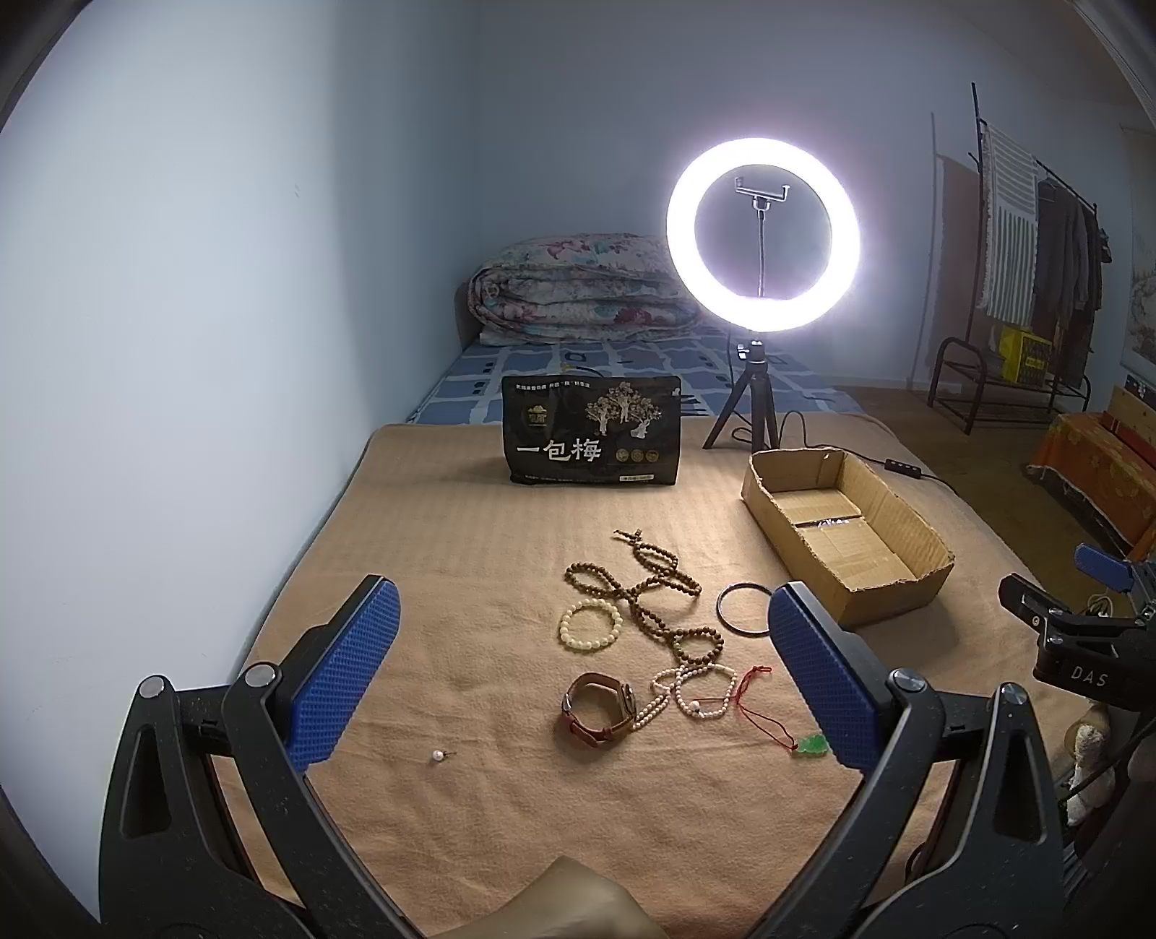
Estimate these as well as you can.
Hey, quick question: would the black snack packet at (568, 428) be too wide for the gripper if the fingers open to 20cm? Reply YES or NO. NO
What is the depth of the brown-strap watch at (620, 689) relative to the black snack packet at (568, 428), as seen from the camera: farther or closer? closer
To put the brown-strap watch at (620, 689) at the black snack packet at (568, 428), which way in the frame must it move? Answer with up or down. up
